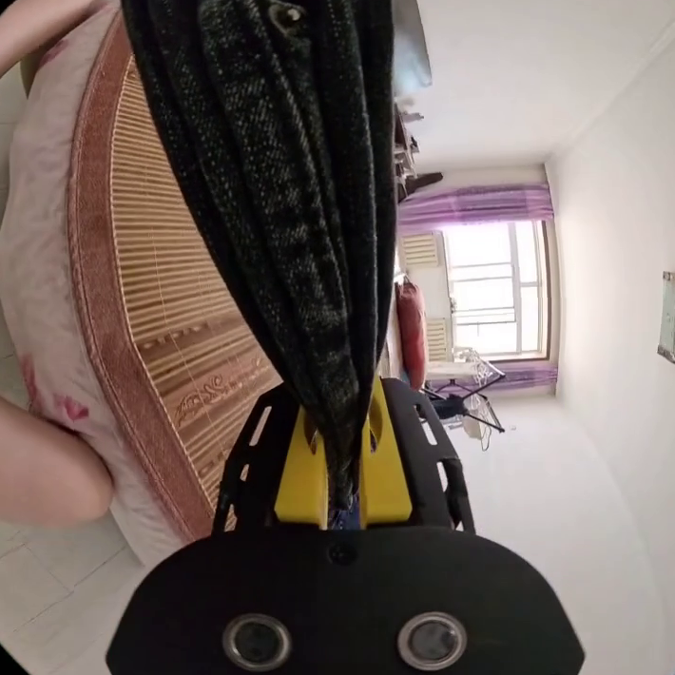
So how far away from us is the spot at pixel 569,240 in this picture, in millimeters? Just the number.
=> 3026
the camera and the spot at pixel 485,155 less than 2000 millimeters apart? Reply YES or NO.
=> NO.
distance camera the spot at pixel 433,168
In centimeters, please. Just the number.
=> 375.9
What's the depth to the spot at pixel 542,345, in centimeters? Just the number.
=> 398.7
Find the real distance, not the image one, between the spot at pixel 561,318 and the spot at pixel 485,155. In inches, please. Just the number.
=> 118.3
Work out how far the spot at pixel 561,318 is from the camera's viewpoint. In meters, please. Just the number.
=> 3.637
